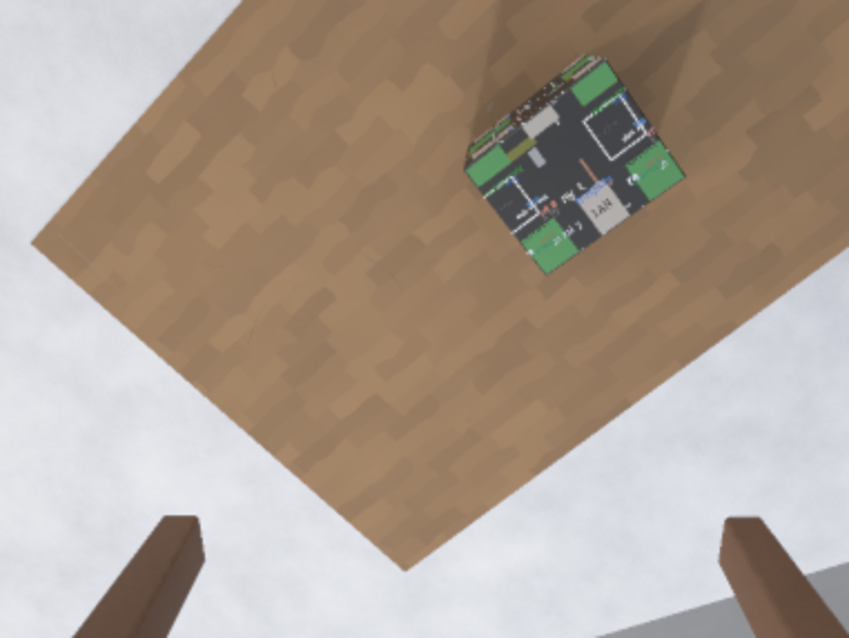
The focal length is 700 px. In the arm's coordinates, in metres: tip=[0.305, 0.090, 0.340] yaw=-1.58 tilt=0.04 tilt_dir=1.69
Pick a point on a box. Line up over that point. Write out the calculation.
Box: at (571, 163)
Going straight down, the gripper lands at: (481, 192)
Error right in the image ≈ 0.036 m
Error up in the image ≈ 0.026 m
Image right, in the arm's axes = (cos(yaw), sin(yaw)) = (cos(-1.58), sin(-1.58)) = (-0.009, -1.000)
Image up, in the arm's axes = (-sin(yaw), cos(yaw)) = (1.000, -0.009)
Move = error right · image right + error up · image up = 0.036 · (-0.009, -1.000) + 0.026 · (1.000, -0.009) = (0.026, -0.036) m
Target = tip + move = (0.305, 0.090) + (0.026, -0.036) = (0.331, 0.054) m
Distance to move = √(0.026² + (-0.036)²) = 0.044 m
Already lined up (within 0.02 m)? 0.044 ≥ 0.02, so no
